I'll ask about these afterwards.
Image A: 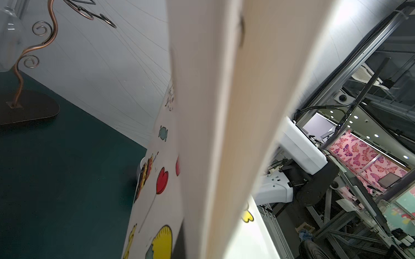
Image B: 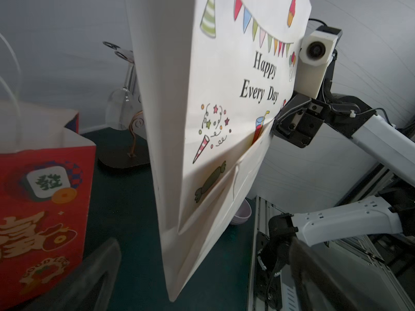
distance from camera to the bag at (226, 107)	13 cm
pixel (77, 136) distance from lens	22 cm
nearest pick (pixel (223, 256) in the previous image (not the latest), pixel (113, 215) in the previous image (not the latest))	Pixel (223, 256) in the previous image (not the latest)
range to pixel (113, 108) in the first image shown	68 cm
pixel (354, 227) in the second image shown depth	40 cm
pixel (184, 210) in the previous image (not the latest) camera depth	9 cm
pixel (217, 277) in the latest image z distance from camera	42 cm
